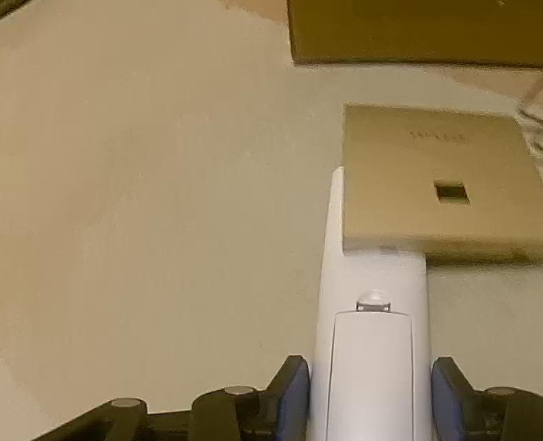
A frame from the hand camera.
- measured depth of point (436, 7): 10 inches.
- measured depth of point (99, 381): 7 inches.
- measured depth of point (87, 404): 7 inches.
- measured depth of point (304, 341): 7 inches.
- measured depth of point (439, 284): 7 inches.
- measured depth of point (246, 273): 8 inches.
